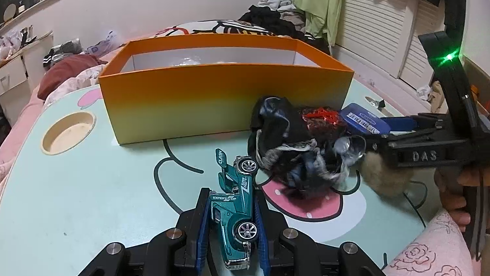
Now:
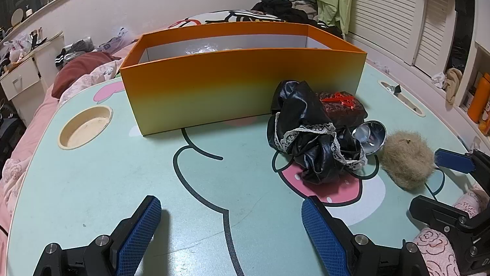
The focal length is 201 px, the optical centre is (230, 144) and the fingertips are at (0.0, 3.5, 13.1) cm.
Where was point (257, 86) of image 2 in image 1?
[240, 101]
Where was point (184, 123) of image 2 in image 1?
[164, 134]
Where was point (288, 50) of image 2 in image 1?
[275, 67]
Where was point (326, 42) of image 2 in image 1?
[314, 58]
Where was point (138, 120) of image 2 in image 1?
[115, 130]
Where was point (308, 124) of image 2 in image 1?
[291, 142]
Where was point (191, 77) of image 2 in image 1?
[173, 90]
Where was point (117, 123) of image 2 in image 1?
[100, 130]
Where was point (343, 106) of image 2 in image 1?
[326, 121]
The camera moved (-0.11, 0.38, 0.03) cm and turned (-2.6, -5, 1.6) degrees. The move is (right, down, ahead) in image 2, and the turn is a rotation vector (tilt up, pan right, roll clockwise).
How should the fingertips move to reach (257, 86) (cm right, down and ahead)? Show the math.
Match in image 1: (240, 101)
Lens distortion: small
Corrected for the turn = (240, 101) rotated by (2.6, 5, -1.6) degrees = (257, 90)
Parallax in y = 90 - 86 = 4 px, too small to triangulate
Depth ≈ 16.0 cm
Right of the camera ≈ 2.3 cm
Down from the camera ≈ -4.8 cm
Offset = (right, down, depth) - fingertips = (2.3, -4.8, 16.0) - (0.0, 3.5, 13.1) = (2.3, -8.3, 2.9) cm
Would the fingertips close on that exact spot? no
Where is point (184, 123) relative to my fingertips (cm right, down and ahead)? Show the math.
Match in image 1: (164, 134)
Lens distortion: small
Corrected for the turn = (164, 134) rotated by (2.6, 5, -1.6) degrees = (182, 127)
Parallax in y = 127 - 123 = 4 px, too small to triangulate
Depth ≈ 17.1 cm
Right of the camera = (x - centre x) * depth / focal length = (184 - 230) * 17.1 / 201 = -3.9 cm
Down from the camera = (y - centre y) * depth / focal length = (123 - 144) * 17.1 / 201 = -1.8 cm
Offset = (right, down, depth) - fingertips = (-3.9, -1.8, 17.1) - (0.0, 3.5, 13.1) = (-3.9, -5.3, 4.0) cm
Would the fingertips close on that exact spot? no
